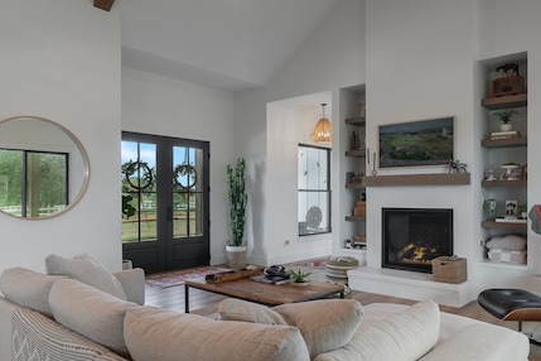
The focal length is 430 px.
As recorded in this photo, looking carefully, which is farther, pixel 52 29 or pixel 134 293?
pixel 52 29

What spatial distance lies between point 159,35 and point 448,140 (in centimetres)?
384

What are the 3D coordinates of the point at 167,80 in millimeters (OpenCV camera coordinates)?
(-1554, -1525, 6830)

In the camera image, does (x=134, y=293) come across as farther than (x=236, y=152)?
No

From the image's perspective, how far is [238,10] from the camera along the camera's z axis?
19.3 feet

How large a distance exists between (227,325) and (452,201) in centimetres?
421

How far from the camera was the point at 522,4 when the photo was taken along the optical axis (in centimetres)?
451

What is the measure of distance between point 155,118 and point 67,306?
16.6 feet

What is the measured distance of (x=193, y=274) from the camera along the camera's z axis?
649 cm

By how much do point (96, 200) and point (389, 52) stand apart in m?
3.91

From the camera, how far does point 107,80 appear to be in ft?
16.4

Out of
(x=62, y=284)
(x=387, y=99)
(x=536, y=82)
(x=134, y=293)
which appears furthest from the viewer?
(x=387, y=99)

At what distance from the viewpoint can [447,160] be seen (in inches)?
192

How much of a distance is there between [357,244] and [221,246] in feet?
8.48

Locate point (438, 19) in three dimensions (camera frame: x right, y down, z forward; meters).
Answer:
(2.00, -1.90, 4.98)

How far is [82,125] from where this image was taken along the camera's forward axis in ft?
15.7

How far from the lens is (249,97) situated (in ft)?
24.6

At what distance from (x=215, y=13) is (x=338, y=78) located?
74.3 inches

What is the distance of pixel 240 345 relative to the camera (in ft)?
3.79

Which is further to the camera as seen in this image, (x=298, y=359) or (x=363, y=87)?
(x=363, y=87)

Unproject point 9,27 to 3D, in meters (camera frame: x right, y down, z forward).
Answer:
(-2.42, -1.43, 4.35)

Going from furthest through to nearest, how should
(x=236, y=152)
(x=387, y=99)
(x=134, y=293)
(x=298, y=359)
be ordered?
(x=236, y=152) > (x=387, y=99) > (x=134, y=293) > (x=298, y=359)

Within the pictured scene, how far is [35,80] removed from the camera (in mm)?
4494
